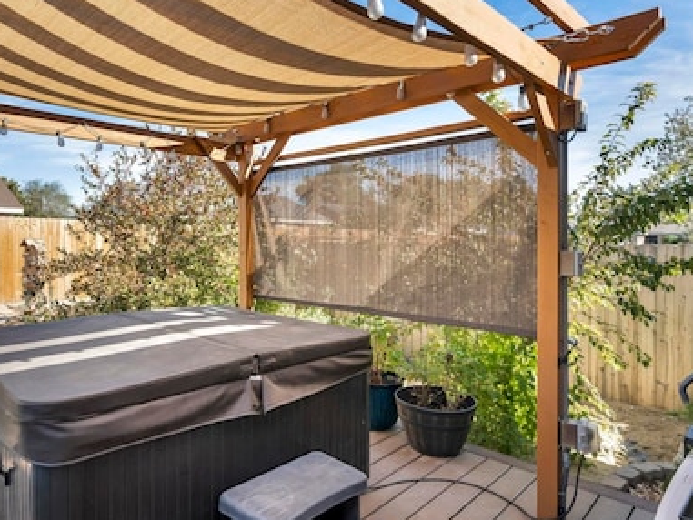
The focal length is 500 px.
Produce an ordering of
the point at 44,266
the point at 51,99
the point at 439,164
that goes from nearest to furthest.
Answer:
the point at 51,99
the point at 439,164
the point at 44,266

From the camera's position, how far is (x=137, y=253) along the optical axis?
5.78 metres

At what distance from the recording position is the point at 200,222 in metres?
6.08

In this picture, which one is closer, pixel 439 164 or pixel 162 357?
pixel 162 357

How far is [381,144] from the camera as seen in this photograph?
4.19m

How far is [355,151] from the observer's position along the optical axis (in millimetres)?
4376

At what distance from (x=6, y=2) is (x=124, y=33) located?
51 centimetres

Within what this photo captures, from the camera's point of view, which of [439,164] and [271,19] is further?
[439,164]

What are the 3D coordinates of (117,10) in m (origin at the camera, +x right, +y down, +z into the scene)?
(-0.98, -1.08, 1.98)

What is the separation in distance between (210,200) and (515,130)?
4.05 metres

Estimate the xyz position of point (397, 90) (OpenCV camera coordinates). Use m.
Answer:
(0.32, -1.18, 3.57)

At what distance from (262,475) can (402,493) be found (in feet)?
3.98

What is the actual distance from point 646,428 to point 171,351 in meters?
4.76

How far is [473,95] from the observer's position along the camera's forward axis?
3258 millimetres

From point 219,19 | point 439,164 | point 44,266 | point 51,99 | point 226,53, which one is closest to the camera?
point 219,19

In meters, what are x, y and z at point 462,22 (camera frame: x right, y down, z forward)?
(0.40, -0.85, 1.87)

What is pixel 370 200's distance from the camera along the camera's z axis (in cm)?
430

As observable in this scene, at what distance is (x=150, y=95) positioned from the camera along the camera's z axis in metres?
3.10

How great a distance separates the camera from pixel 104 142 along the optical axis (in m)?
3.98

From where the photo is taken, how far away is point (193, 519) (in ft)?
7.48

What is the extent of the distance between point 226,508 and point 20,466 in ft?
2.94

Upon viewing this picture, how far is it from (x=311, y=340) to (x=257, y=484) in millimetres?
869
